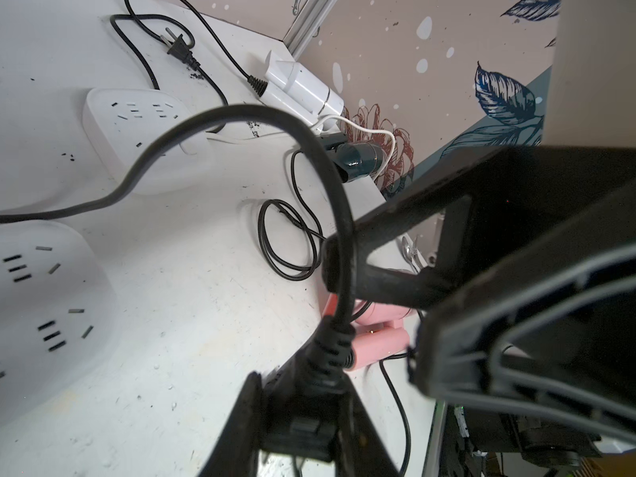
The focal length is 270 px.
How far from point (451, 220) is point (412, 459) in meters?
0.345

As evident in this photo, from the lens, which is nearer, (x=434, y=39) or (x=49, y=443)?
(x=49, y=443)

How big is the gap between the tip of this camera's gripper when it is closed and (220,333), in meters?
0.164

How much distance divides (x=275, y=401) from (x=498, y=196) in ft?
0.339

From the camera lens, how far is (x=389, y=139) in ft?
2.115

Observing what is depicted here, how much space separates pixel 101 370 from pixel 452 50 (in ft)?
2.243

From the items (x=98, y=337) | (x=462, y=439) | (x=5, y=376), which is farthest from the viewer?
(x=462, y=439)

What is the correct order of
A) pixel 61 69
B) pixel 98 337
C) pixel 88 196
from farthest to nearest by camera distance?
1. pixel 61 69
2. pixel 88 196
3. pixel 98 337

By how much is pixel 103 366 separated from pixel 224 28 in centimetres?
53.9

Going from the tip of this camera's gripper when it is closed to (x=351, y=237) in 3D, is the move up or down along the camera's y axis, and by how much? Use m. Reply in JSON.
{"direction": "up", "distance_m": 0.049}

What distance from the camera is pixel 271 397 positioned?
0.080m

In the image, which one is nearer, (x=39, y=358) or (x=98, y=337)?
(x=39, y=358)

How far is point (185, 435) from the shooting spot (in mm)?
188

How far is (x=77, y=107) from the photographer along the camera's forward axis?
22.9 cm

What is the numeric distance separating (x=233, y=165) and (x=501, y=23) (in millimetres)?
518

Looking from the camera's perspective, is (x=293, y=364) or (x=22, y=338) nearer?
(x=293, y=364)

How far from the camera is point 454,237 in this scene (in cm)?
11.0

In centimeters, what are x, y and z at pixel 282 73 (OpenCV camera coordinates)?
(-6.3, -26.6, 45.2)

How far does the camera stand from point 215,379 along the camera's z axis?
0.714ft

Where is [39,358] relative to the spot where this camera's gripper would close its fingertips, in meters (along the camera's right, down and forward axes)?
(-0.141, 0.011, 0.036)

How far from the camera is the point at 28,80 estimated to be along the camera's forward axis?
20.8 centimetres

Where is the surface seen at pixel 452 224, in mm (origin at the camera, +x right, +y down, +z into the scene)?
(53, -5, 111)

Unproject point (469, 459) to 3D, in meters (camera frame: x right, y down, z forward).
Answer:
(0.208, 0.286, 0.395)

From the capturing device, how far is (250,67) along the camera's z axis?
0.477 meters

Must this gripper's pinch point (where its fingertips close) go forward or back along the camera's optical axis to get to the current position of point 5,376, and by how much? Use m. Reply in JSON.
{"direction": "forward", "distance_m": 0.026}

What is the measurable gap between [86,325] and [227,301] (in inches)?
4.52

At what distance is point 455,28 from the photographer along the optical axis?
1.693 feet
